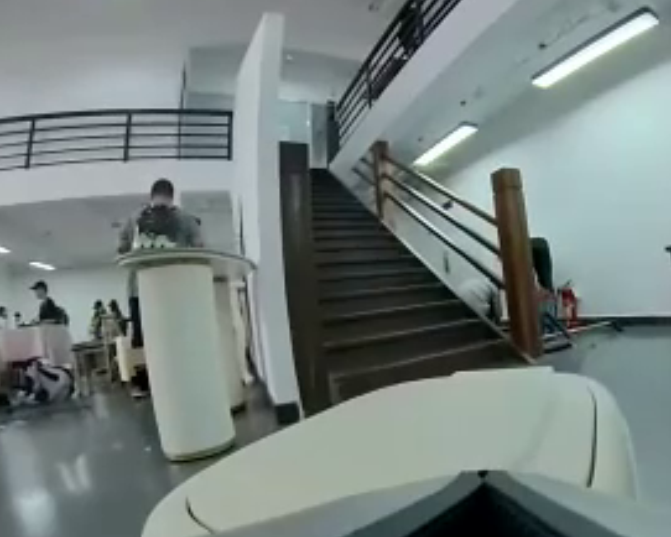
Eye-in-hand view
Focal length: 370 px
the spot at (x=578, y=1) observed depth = 203.7 centimeters
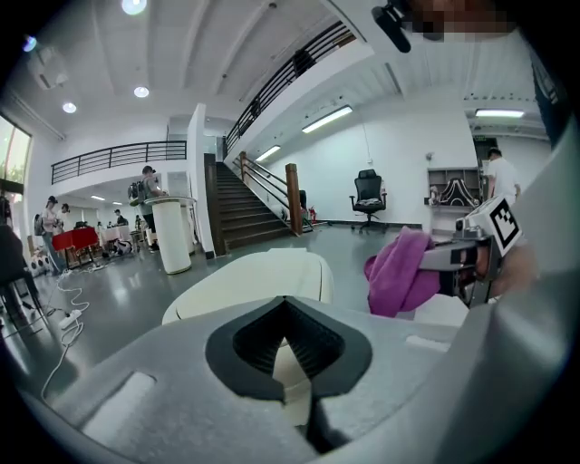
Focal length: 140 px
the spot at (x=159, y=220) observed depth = 102.1 centimeters
